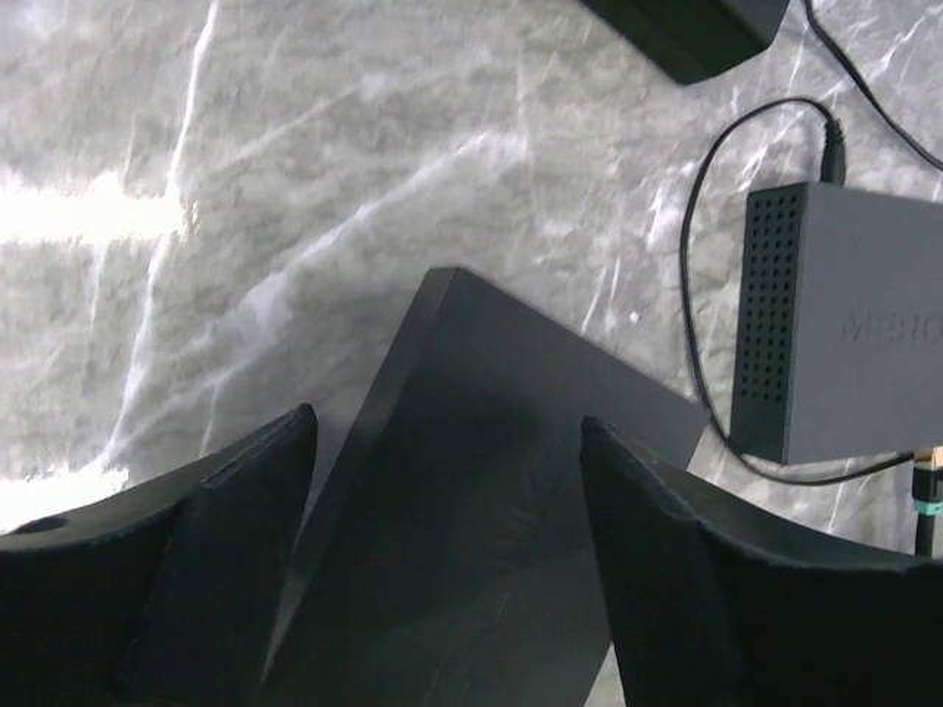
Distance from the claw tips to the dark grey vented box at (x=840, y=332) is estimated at 0.154 meters.
